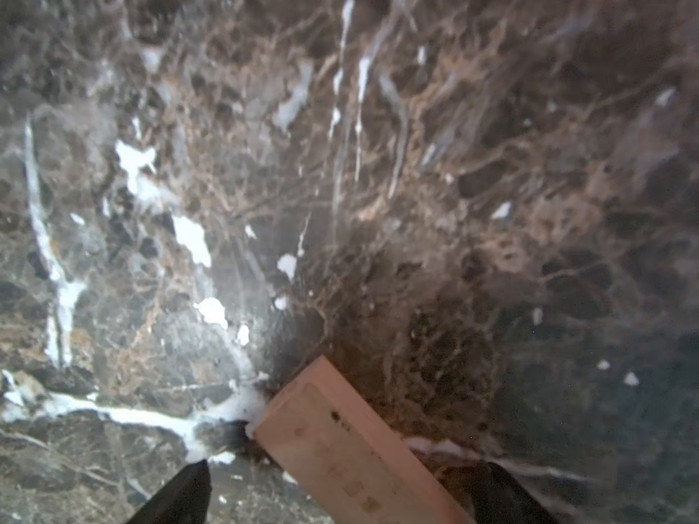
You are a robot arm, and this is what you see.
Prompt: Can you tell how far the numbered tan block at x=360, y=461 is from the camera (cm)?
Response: 8.5 cm

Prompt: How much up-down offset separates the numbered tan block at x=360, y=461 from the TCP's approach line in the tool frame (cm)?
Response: 1.3 cm up

